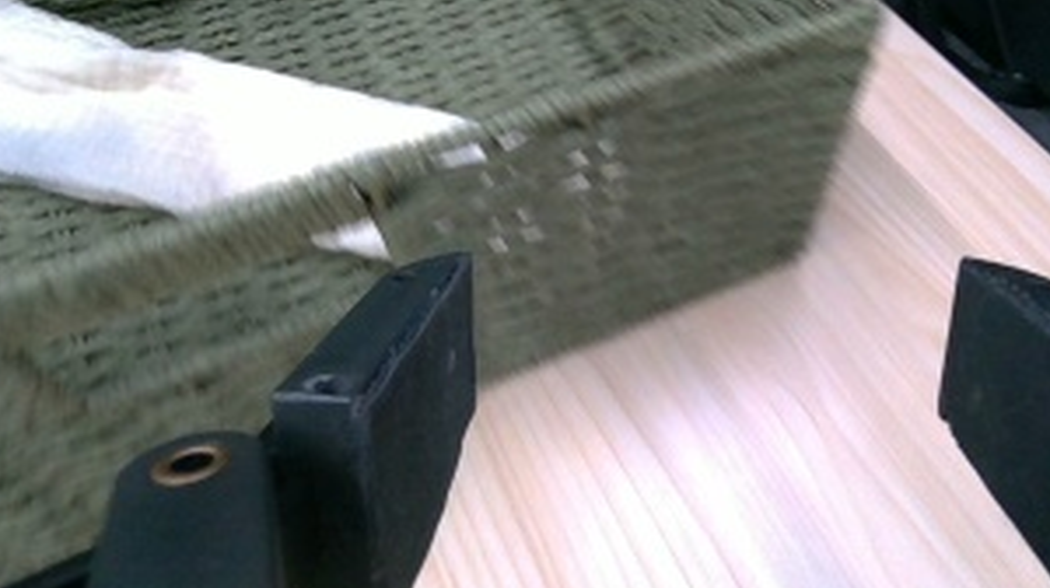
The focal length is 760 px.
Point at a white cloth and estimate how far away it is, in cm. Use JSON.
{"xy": [68, 113], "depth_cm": 30.1}
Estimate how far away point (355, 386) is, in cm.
6.6
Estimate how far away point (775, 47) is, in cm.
21.0
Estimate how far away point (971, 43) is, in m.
1.33
